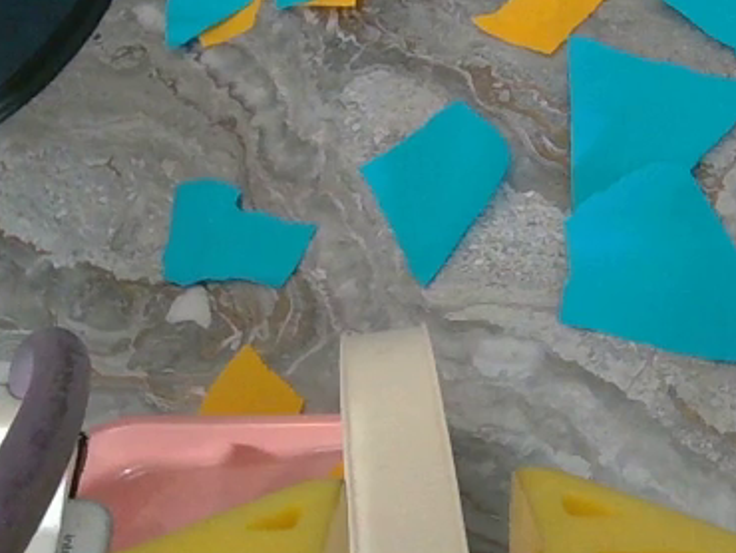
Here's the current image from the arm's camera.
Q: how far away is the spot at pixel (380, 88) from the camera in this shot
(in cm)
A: That's 33.8 cm.
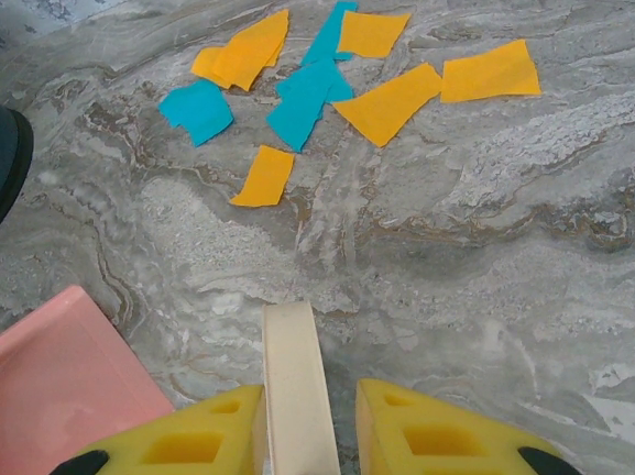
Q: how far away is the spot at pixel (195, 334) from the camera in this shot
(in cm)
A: That's 29.6 cm.
